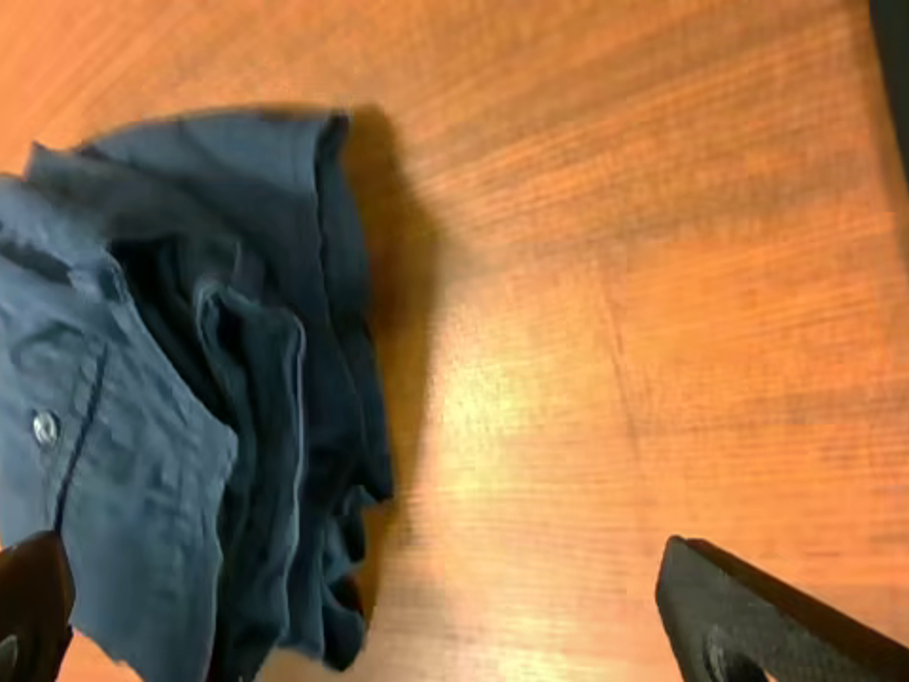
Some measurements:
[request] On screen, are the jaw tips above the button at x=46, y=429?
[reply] No.
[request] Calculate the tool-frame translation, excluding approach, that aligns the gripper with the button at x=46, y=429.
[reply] Move the gripper 141 mm left and 70 mm down.
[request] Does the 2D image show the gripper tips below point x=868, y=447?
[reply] Yes.
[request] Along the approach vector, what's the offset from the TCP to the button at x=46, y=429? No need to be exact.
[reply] Roughly 145 mm ahead of the tips.
